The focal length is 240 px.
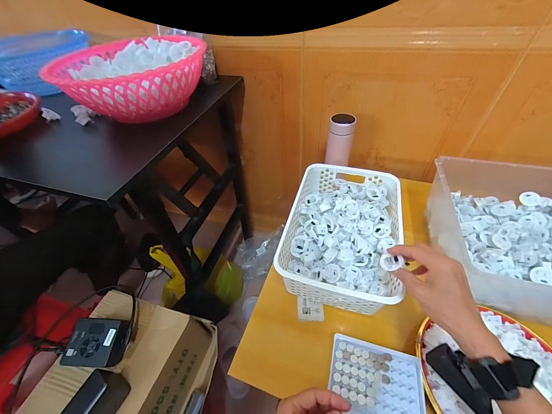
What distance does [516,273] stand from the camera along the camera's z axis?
1.369 feet

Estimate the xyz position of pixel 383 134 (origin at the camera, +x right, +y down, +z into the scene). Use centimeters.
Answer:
(30.6, -20.6, 66.9)

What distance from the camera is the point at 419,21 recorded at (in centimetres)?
47.8

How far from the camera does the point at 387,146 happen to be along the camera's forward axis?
690 millimetres

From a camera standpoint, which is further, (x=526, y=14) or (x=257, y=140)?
(x=257, y=140)

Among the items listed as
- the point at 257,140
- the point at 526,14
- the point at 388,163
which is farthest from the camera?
the point at 257,140

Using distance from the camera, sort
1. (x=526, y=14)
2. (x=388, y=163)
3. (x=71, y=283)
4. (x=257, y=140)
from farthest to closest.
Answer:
1. (x=71, y=283)
2. (x=257, y=140)
3. (x=388, y=163)
4. (x=526, y=14)

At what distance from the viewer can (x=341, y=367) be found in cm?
35.8

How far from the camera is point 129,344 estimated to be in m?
0.445

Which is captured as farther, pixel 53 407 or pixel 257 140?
pixel 257 140

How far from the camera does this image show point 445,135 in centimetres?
61.5

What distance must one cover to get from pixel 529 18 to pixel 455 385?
0.627 m

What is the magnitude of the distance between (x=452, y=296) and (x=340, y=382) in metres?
0.201

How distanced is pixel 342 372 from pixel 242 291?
0.691 meters

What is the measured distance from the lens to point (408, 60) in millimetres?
529

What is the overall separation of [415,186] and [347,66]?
14.20 inches

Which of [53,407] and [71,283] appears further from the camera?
[71,283]

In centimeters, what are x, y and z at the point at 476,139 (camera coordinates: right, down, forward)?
(51.0, -17.2, 60.0)

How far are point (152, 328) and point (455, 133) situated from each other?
2.715 ft

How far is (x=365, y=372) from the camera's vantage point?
35.1cm

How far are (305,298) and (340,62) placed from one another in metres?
0.550

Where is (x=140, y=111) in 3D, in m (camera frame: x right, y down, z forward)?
(-0.263, -0.186, 0.457)

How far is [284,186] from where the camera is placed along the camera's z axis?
0.927 m
